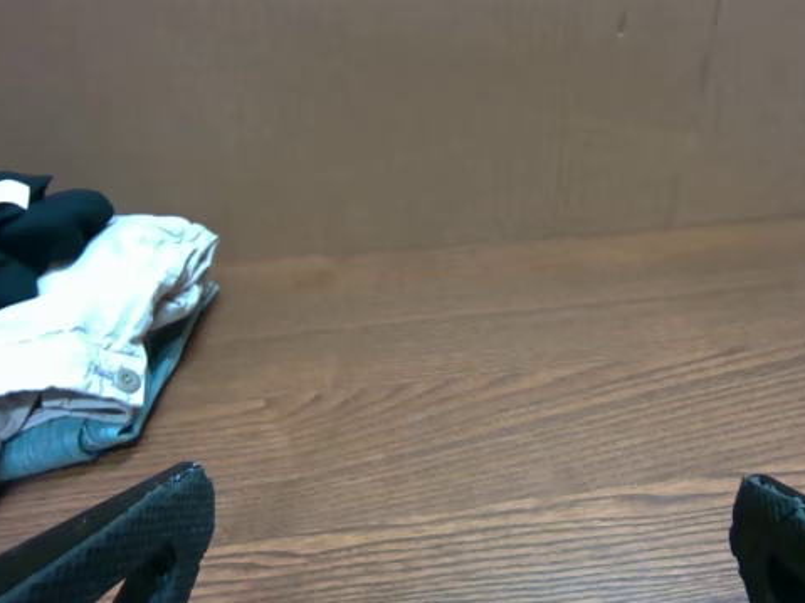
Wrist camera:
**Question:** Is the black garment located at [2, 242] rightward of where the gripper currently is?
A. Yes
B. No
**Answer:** B

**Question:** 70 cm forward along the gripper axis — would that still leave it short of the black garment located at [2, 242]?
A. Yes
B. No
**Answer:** B

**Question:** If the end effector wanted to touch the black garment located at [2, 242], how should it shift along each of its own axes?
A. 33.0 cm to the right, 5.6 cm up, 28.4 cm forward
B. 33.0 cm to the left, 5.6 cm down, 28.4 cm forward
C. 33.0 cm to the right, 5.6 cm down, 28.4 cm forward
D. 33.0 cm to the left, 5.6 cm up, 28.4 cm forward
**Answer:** B

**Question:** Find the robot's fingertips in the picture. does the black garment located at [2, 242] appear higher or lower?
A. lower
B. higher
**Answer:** B

